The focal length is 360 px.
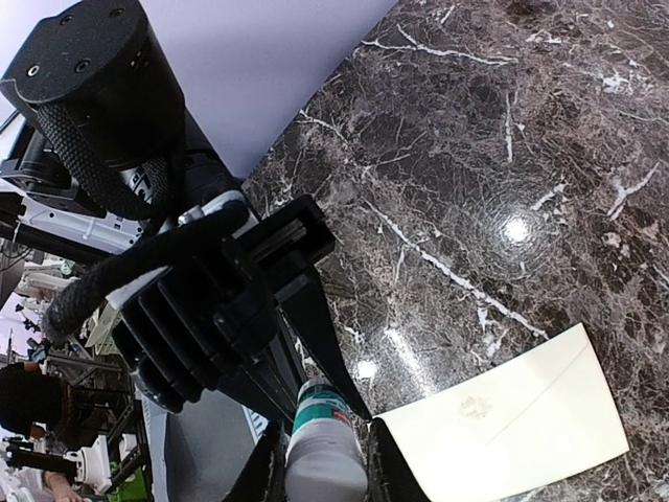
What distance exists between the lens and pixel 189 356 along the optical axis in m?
0.06

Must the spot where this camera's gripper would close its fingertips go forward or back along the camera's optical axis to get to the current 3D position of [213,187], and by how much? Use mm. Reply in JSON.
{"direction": "forward", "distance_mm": 66}

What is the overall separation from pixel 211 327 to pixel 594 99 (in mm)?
370

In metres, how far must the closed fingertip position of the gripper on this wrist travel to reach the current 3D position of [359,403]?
0.07

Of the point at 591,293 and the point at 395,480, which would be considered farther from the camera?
the point at 591,293

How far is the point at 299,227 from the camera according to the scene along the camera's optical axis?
0.15 m

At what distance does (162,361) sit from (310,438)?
0.165 feet

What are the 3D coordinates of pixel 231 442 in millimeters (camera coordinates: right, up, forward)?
(-135, -276, 457)

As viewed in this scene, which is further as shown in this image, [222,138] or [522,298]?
[222,138]

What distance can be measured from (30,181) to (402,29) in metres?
0.52

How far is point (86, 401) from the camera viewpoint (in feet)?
7.12

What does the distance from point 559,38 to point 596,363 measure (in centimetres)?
33.3

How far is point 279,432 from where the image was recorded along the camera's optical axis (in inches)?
3.27

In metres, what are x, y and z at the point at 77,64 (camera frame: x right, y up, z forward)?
(-0.085, 0.065, 0.091)

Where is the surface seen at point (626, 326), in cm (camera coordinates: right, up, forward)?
(22.7, -5.6, 19.9)

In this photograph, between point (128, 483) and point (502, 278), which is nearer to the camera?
point (502, 278)

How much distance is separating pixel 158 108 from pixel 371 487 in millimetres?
148

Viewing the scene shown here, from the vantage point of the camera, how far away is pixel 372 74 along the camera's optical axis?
482 millimetres

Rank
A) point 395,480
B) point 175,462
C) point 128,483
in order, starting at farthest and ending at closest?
point 128,483 > point 175,462 > point 395,480

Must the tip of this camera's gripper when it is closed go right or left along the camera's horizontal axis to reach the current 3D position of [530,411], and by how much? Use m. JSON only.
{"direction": "right", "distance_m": 0.161}

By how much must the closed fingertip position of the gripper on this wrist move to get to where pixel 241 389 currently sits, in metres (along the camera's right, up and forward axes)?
(-0.036, -0.007, 0.049)

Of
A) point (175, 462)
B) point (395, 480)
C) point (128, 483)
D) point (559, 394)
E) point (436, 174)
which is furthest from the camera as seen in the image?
point (128, 483)

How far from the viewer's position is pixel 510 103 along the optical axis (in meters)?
0.32

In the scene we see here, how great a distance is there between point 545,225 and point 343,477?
0.28m

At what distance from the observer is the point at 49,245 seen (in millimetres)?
575

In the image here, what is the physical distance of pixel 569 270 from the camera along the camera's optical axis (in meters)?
0.24

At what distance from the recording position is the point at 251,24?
489 millimetres
